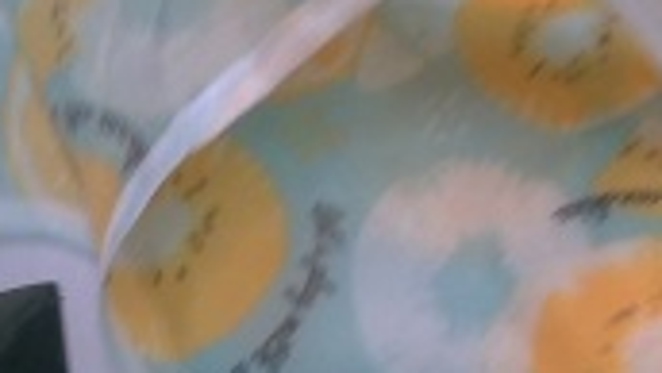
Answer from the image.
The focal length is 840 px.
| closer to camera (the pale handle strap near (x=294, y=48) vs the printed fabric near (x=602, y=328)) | the printed fabric |
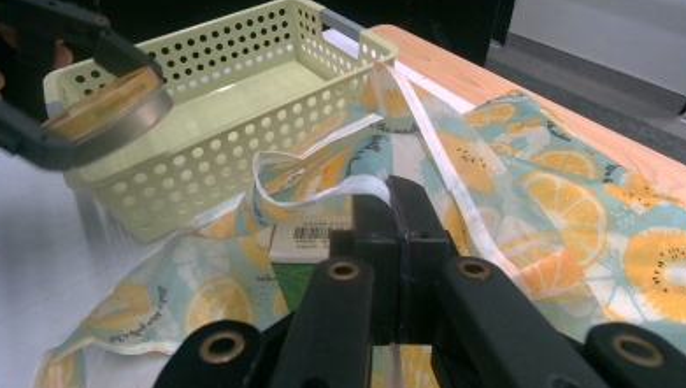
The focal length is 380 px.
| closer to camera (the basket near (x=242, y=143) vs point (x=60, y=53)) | point (x=60, y=53) |
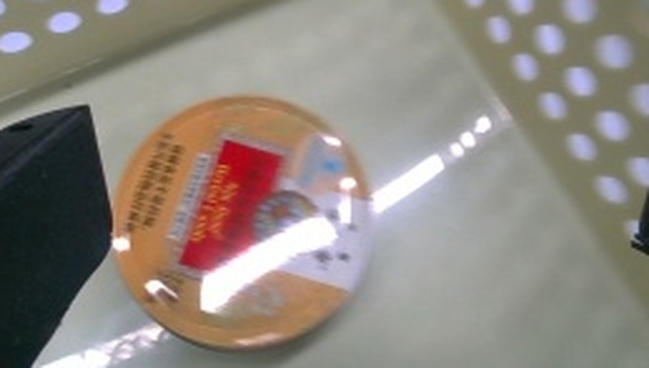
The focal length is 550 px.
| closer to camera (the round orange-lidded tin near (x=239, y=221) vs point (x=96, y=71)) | the round orange-lidded tin near (x=239, y=221) |
